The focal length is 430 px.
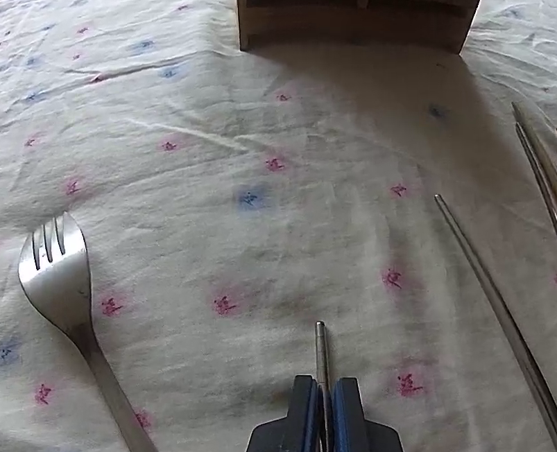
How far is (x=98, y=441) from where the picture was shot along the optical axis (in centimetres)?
11.0

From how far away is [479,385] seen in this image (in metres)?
0.122

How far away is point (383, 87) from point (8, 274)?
195 millimetres

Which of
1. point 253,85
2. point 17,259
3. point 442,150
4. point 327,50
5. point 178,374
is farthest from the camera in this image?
point 327,50

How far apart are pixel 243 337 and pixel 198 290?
0.023 m

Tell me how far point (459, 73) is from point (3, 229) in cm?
25.0

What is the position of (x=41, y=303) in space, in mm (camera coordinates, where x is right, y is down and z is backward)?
(-79, 23, -125)

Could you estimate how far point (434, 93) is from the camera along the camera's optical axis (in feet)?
0.693

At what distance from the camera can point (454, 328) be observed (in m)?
0.134

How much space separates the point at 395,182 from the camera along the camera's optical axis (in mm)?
171

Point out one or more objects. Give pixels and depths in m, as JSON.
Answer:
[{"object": "steel chopstick", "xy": [321, 344], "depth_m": 0.130}]

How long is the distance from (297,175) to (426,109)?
0.272 feet

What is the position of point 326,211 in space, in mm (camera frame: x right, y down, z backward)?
(18, -6, -161)

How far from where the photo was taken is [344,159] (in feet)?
0.584

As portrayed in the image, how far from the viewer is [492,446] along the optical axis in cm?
10.9

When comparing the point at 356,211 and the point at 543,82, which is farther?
the point at 543,82

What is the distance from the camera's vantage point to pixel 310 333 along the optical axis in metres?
0.133

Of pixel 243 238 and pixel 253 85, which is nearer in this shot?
pixel 243 238
